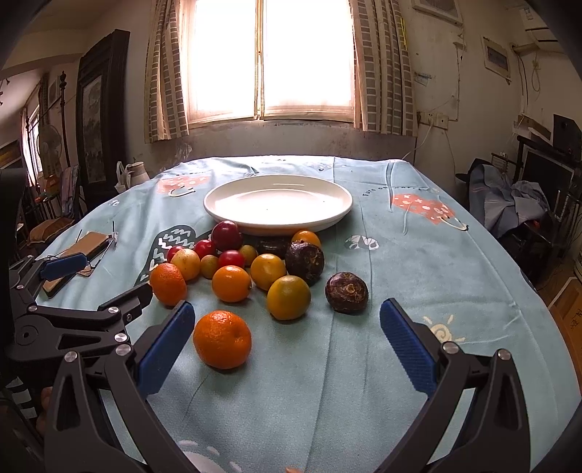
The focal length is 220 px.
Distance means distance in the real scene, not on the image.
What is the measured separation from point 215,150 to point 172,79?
57.4cm

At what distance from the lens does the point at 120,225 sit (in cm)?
36.2

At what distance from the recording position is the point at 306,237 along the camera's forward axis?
271 mm

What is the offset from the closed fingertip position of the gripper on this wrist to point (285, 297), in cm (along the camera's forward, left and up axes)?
(5.8, 0.4, -1.5)

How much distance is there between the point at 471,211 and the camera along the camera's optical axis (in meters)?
0.820

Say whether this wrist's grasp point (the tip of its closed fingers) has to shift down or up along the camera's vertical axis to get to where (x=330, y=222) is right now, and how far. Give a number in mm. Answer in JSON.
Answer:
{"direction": "up", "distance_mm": 58}

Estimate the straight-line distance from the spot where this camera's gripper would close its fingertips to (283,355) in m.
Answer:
0.067

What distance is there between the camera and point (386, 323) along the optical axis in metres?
0.103

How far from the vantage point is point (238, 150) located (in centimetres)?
127.7

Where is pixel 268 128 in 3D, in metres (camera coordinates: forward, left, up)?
(1.190, 0.112, 0.635)

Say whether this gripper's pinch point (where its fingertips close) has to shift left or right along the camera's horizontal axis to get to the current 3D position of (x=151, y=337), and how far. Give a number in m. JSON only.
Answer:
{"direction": "left", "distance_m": 0.056}

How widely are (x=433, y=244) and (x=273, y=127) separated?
1.153m

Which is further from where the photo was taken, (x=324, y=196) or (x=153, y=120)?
(x=153, y=120)

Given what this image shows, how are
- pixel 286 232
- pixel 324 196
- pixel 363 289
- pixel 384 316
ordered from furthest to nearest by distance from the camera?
pixel 324 196 > pixel 286 232 > pixel 363 289 > pixel 384 316

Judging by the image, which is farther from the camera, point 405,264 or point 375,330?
point 405,264

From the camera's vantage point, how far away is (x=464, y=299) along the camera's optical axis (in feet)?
0.585

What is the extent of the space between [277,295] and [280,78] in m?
1.275

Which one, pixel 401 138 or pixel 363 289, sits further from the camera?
pixel 401 138

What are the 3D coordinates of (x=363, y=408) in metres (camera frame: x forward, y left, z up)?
(0.115, -0.052, -0.118)

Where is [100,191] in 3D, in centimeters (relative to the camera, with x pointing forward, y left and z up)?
(130.8, 152.5, 37.2)

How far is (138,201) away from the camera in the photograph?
0.454 m

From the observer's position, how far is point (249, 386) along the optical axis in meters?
0.135

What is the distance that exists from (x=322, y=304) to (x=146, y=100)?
1488mm

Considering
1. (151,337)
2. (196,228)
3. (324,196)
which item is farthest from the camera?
(324,196)

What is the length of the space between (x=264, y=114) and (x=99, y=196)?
1.484 m

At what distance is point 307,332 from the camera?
0.183 metres

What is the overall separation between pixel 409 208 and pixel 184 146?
1.354 m
